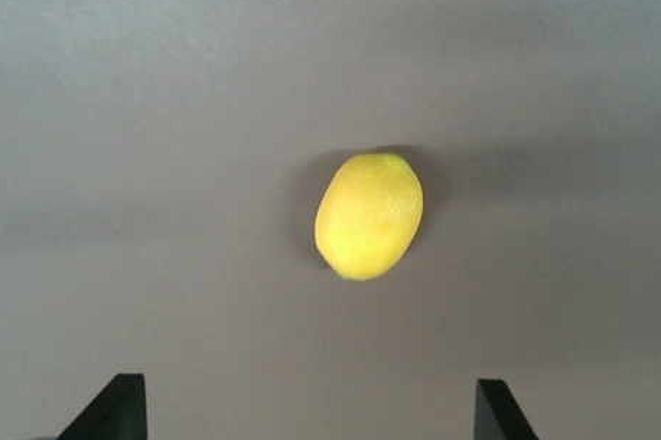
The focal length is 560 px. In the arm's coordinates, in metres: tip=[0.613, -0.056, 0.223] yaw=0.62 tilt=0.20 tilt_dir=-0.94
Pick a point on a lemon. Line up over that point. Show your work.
Lemon: pixel (368, 214)
Going straight down, the gripper lands at: (328, 215)
Gap right in the image ≈ 0.023 m
Gap up in the image ≈ 0.003 m
Image right, in the arm's axes = (cos(yaw), sin(yaw)) = (cos(0.62), sin(0.62)) = (0.814, 0.581)
Image up, in the arm's axes = (-sin(yaw), cos(yaw)) = (-0.581, 0.814)
Move = gap right × image right + gap up × image up = 0.023 × (0.814, 0.581) + 0.003 × (-0.581, 0.814) = (0.017, 0.016) m
Goal = tip + move = (0.613, -0.056) + (0.017, 0.016) = (0.630, -0.040) m
Length of the move = √(0.017² + 0.016²) = 0.023 m
Lined up before moving (within 0.02 m)? 0.023 ≥ 0.02, so no
